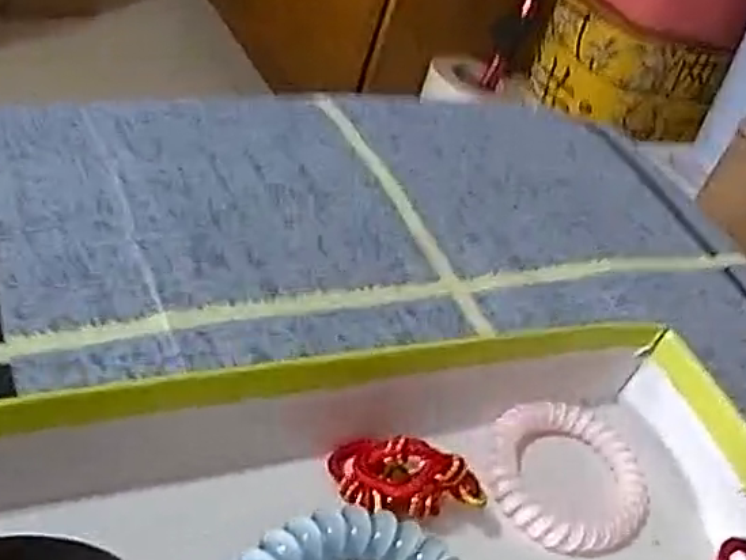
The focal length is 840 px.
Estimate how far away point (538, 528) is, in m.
0.21
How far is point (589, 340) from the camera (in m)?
0.23
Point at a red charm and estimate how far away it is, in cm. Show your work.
Position in the image: (409, 479)
Edges: (333, 477), (474, 477)
Span in the image = 474 - 333 = 141 px
Actual span ≈ 3.5 cm
Distance from the camera = focal length * actual span / span in the image = 840 * 3.5 / 141 = 20.9 cm
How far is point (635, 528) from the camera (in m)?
0.22
